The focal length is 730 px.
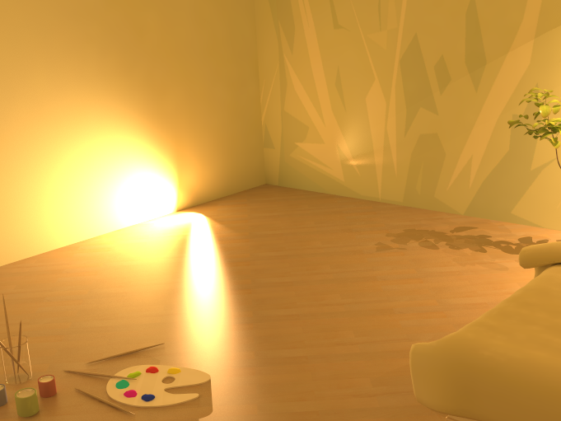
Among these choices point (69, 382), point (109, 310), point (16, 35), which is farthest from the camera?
point (16, 35)

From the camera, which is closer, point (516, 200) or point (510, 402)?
point (510, 402)

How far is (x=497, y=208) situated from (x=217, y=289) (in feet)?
5.85

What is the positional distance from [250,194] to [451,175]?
4.78 feet

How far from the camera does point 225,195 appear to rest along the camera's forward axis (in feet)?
17.1

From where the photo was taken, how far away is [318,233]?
4.25 meters

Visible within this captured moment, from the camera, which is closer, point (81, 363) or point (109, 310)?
point (81, 363)

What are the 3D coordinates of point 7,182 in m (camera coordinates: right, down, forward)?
(-1.50, -0.15, 3.93)

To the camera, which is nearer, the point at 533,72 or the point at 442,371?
the point at 442,371

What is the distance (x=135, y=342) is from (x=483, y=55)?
2.50m

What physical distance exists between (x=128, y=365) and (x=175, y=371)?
208 millimetres

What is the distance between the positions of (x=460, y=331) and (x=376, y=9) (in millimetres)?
2965

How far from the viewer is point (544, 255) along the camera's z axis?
7.99ft

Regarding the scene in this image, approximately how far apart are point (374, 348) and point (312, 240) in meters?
1.35

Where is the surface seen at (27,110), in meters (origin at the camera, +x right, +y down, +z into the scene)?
(-1.40, -0.55, 3.96)

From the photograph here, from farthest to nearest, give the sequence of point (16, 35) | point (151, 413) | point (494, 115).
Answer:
point (494, 115) > point (16, 35) > point (151, 413)

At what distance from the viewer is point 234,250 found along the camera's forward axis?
13.3 feet

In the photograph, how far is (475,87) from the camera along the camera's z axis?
4.20 m

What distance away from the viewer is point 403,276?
3541 millimetres

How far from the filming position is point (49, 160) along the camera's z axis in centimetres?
410

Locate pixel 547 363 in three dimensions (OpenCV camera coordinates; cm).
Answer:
(63, 36, 178)

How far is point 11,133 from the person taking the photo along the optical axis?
3.91 metres

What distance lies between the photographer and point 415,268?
363 centimetres
